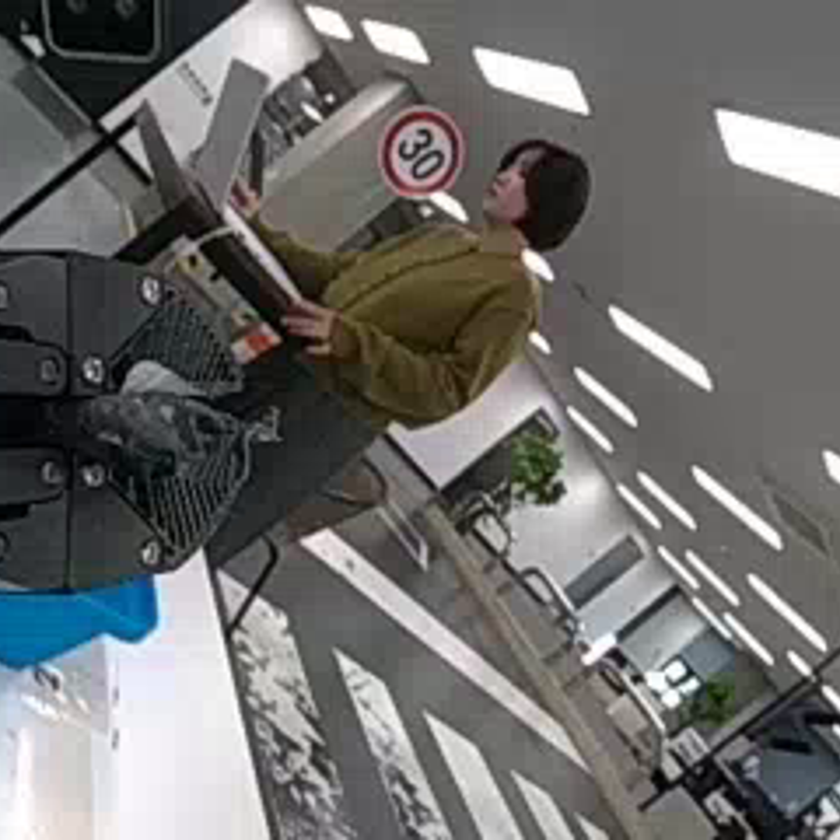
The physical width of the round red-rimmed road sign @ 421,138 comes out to 0.42 m.
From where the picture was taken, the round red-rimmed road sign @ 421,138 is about 3.76 m away.
